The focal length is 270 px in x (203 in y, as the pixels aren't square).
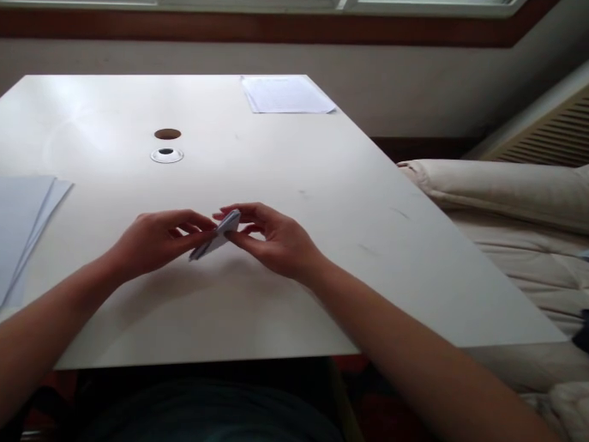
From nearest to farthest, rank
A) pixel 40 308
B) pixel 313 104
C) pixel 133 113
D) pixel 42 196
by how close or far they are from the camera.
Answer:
1. pixel 40 308
2. pixel 42 196
3. pixel 133 113
4. pixel 313 104

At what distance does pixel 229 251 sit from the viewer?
1.246 feet

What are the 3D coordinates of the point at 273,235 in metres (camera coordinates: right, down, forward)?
(-0.025, 0.021, 0.305)

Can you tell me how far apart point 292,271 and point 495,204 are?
3.454 feet

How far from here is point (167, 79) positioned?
0.741 m

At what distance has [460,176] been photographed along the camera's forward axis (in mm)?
1111

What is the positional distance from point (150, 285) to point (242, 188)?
268 mm

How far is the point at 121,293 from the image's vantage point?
0.271 metres

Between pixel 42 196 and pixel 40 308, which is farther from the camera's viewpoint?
pixel 42 196

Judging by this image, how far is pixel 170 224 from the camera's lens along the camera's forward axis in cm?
26.6

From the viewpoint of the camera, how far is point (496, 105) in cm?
210.4

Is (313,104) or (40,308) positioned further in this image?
(313,104)

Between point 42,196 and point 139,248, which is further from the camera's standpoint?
point 42,196

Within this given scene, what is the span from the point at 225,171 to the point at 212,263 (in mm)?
247

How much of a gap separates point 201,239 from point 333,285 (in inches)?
6.06

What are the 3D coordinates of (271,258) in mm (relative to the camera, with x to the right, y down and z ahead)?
(-26, 53, 298)

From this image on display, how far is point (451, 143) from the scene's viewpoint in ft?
8.189

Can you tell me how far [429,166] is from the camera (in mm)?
1131

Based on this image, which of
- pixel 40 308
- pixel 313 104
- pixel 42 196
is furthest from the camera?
pixel 313 104

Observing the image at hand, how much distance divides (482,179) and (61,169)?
48.48 inches

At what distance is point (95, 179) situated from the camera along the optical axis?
0.392 m

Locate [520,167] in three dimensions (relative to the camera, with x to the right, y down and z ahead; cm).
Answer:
(69.1, -23.3, 118.3)

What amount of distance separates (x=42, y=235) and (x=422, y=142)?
255.7cm
